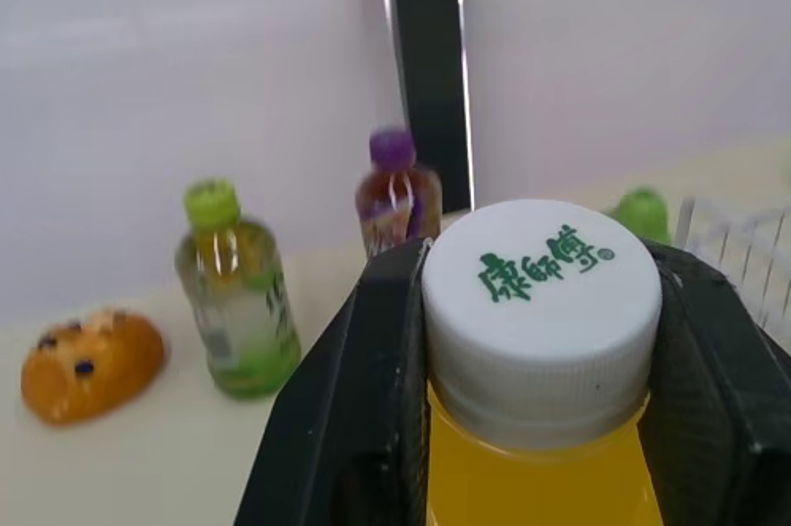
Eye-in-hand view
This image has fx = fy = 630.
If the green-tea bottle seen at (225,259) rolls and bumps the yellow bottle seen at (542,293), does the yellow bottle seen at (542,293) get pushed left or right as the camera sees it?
Right
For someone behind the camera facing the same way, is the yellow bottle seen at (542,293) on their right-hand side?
Yes
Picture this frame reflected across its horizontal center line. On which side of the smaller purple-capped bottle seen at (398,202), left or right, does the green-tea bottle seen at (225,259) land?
Left
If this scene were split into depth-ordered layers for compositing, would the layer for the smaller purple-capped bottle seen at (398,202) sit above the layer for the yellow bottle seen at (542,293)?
No
